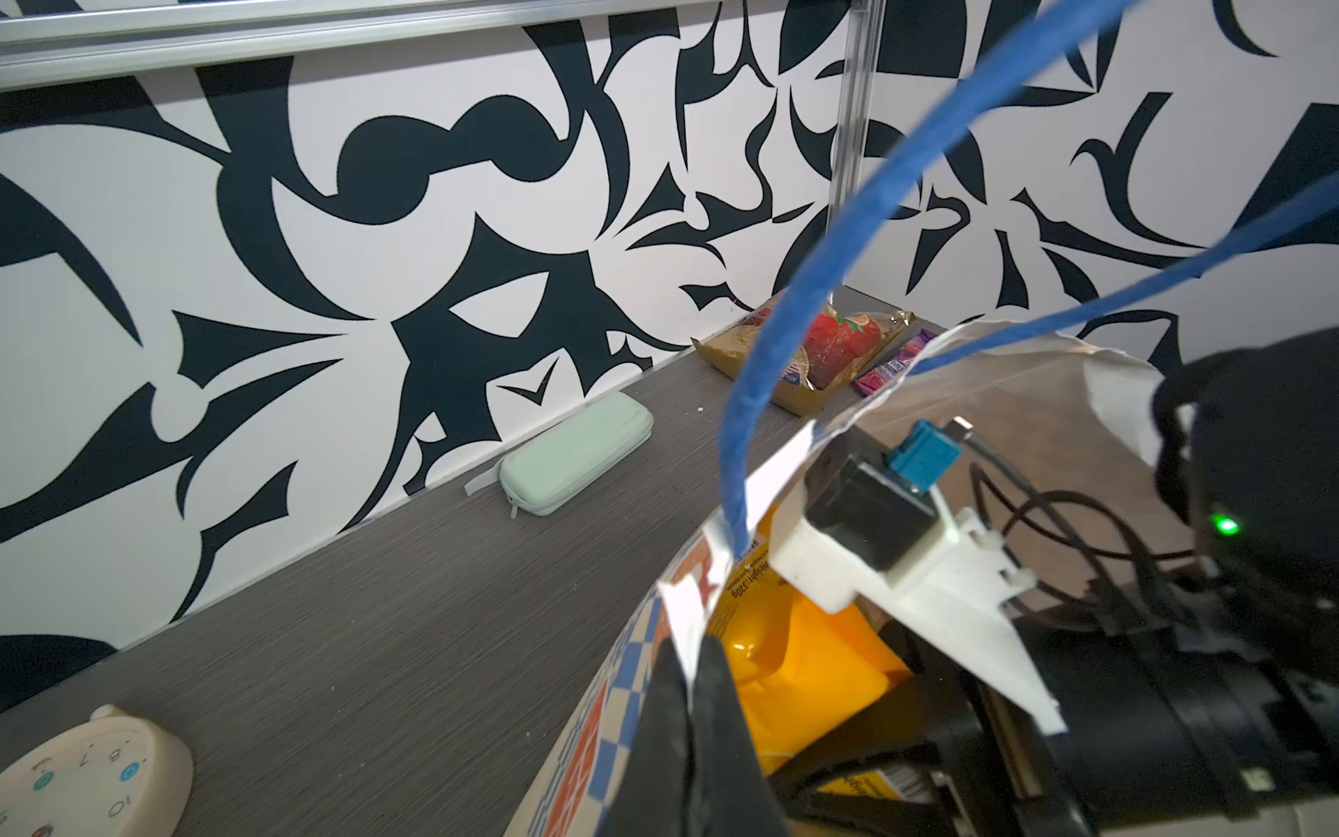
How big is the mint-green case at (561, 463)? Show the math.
True size ~ 17.7 cm
Edges: (507, 497), (647, 410)
Apparent size = sqrt((647 - 507)**2 + (497 - 410)**2) = 165 px
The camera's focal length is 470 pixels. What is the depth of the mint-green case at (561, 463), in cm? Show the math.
Depth = focal length * true size / apparent size = 470 * 17.7 / 165 = 50.4 cm
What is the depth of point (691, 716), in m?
0.07
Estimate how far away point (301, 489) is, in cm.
48.7
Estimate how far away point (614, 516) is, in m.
0.49
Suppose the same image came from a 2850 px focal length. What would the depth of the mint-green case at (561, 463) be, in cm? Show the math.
Depth = focal length * true size / apparent size = 2850 * 17.7 / 165 = 305.7 cm
